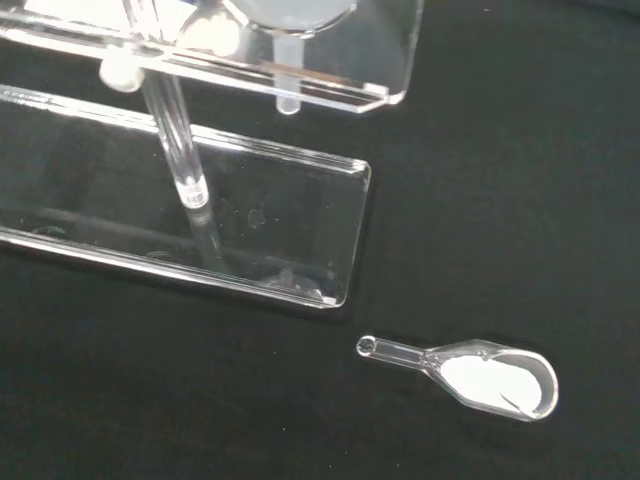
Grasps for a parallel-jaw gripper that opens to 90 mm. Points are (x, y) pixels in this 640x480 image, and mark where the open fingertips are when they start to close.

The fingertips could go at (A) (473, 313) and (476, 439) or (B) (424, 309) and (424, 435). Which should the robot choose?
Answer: A

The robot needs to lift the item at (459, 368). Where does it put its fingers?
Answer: [[475, 325], [478, 427]]

